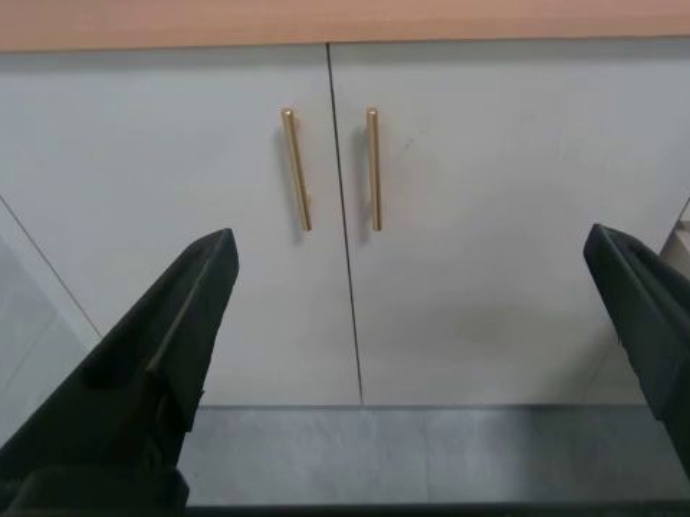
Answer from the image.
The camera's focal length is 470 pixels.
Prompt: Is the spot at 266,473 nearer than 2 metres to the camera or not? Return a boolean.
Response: True

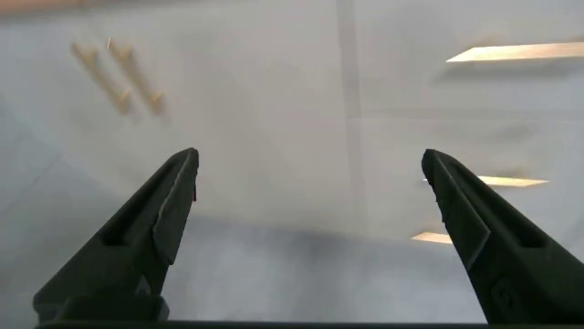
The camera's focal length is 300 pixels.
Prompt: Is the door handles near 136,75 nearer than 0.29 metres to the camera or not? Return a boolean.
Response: False

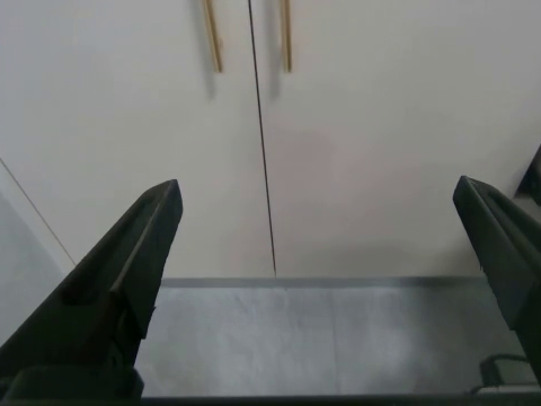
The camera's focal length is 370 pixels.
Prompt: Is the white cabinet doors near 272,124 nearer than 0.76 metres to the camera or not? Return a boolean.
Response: True

